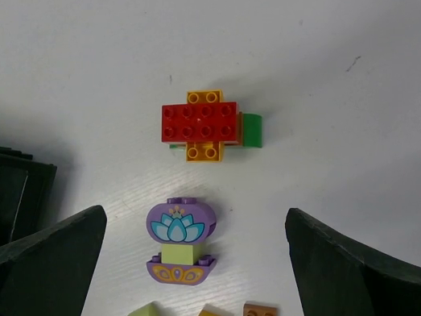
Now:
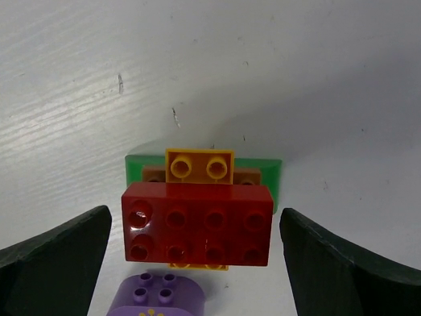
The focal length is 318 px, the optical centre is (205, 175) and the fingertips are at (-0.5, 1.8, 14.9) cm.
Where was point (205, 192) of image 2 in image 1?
[203, 104]
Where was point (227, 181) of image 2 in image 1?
[216, 102]
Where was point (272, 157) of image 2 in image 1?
[255, 113]
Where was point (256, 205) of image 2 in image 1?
[227, 104]
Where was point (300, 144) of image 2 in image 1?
[273, 106]
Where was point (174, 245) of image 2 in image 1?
[185, 126]
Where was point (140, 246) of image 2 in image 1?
[169, 128]
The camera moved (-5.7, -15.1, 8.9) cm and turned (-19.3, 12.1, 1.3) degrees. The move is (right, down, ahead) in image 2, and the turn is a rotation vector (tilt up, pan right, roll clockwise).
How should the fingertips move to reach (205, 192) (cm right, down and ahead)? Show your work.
Match in image 1: (203, 104)
Lens distortion: small
With the camera's turn undone = (203, 104) rotated by (19.3, -12.1, -1.3) degrees = (125, -26)
Shift in y = -26 - 192 = -218 px
Pixels from centre = -26 - 175 = -201 px
Depth = (focal length · move down - pixels from centre · move ahead) / shift = (318 · (-15.1) - (-201) · 8.9) / (-218) = (-4801.8 - (-1788.9)) / (-218) = -3012.9 / (-218) = 13.8 cm
Right of the camera = (x - centre x) · depth / focal length = (205 - 205) · 13.8 / 318 = 0.0 cm
Down from the camera = (y - centre y) · depth / focal length = (192 - 175) · 13.8 / 318 = 0.7 cm
Offset = (right, down, depth) - fingertips = (0.0, 0.7, 13.8) - (-0.5, 1.8, 14.9) = (0.5, -1.1, -1.1) cm
Is that point where the fingertips would close? maybe
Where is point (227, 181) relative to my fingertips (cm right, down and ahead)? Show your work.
Match in image 1: (216, 102)
Lens distortion: small
With the camera's turn undone = (216, 102) rotated by (19.3, -12.1, -1.3) degrees = (141, -28)
Shift in y = -28 - 181 = -209 px
Pixels from centre = -28 - 175 = -203 px
Depth = (focal length · move down - pixels from centre · move ahead) / shift = (318 · (-15.1) - (-203) · 8.9) / (-209) = (-4801.8 - (-1806.7)) / (-209) = -2995.1 / (-209) = 14.3 cm
Right of the camera = (x - centre x) · depth / focal length = (227 - 205) · 14.3 / 318 = 1.0 cm
Down from the camera = (y - centre y) · depth / focal length = (181 - 175) · 14.3 / 318 = 0.3 cm
Offset = (right, down, depth) - fingertips = (1.0, 0.3, 14.3) - (-0.5, 1.8, 14.9) = (1.5, -1.5, -0.6) cm
Is that point where the fingertips would close? maybe
